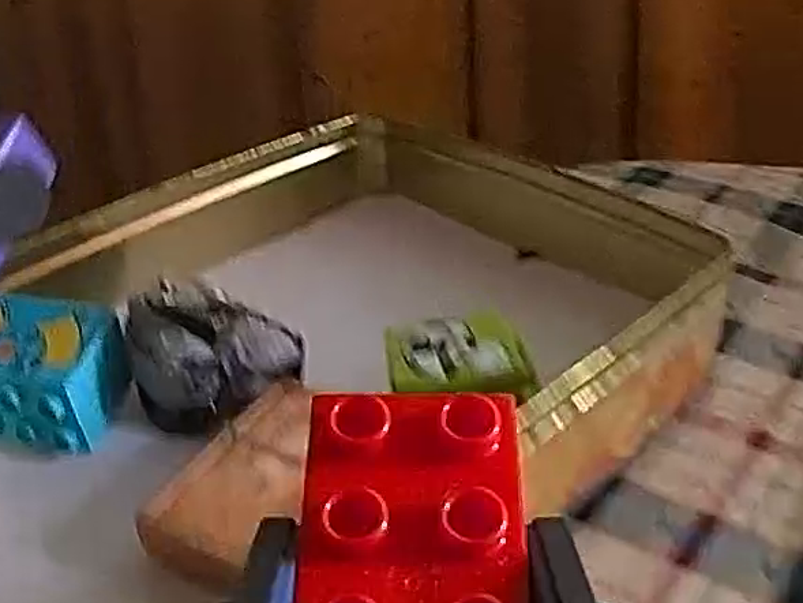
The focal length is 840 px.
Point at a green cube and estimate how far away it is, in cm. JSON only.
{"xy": [460, 354], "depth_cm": 24.6}
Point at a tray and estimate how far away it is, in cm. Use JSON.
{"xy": [671, 242], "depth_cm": 29.6}
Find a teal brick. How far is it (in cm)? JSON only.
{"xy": [23, 378], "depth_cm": 24.6}
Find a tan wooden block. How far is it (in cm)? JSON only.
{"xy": [228, 494], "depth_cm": 22.2}
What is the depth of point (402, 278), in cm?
34.3
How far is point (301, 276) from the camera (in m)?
0.350
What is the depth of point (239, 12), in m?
0.916
